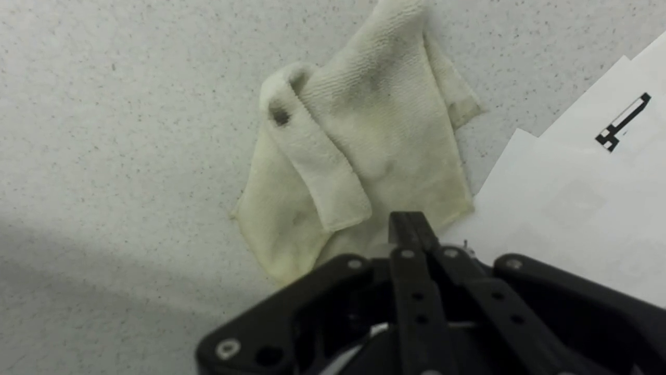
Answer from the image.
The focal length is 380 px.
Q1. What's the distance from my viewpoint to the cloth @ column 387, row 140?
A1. 267 mm

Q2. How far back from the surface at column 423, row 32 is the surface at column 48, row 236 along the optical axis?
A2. 68 mm

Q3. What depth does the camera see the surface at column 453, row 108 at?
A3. 255 mm

